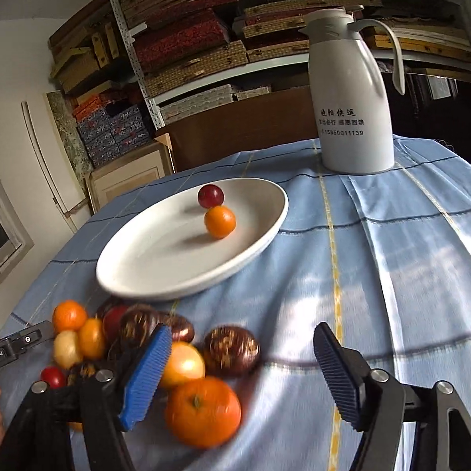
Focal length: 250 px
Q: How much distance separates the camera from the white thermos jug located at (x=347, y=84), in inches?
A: About 11.0 in.
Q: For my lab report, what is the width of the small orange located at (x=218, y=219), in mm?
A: About 38 mm.
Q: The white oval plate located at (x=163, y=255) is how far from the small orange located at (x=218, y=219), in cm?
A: About 9.1 cm.
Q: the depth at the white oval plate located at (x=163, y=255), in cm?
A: About 31.4 cm.
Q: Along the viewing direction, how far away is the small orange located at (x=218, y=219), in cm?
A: About 28.8 cm.
